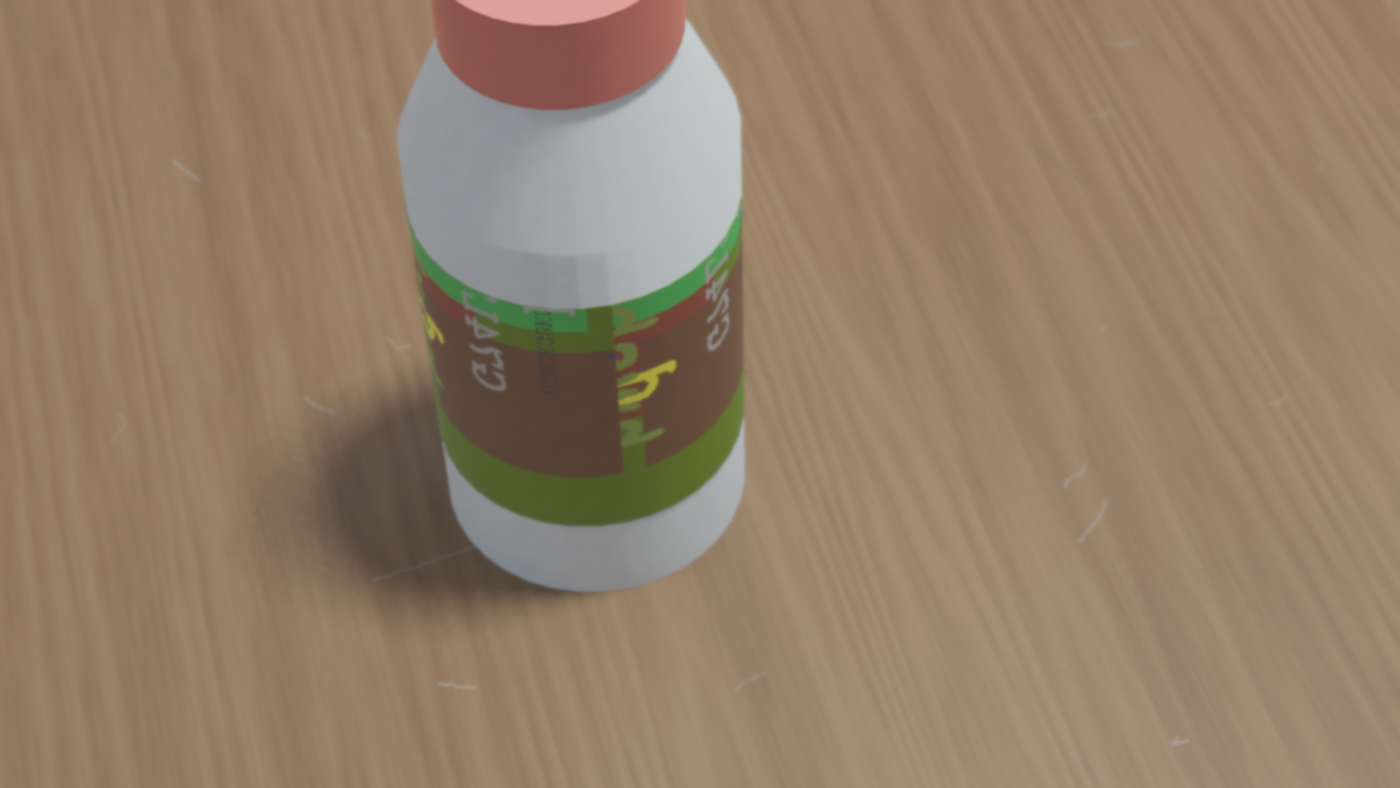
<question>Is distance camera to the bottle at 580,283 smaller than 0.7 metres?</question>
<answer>Yep.</answer>
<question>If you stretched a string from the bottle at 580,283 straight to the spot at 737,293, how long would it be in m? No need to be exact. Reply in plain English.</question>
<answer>Best guess: 0.03 metres.</answer>
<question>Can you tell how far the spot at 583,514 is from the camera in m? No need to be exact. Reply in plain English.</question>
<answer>The spot at 583,514 sits about 0.34 metres away.</answer>
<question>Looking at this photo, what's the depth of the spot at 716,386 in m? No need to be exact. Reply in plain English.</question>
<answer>Roughly 0.34 metres.</answer>
